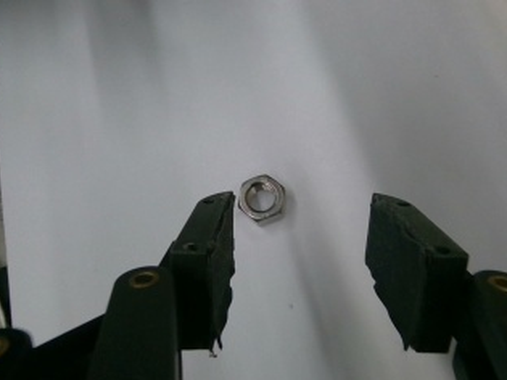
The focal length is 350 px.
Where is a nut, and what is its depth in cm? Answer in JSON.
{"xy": [261, 182], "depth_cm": 16.8}
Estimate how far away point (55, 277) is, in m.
0.171
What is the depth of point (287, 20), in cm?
20.3
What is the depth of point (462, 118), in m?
0.173
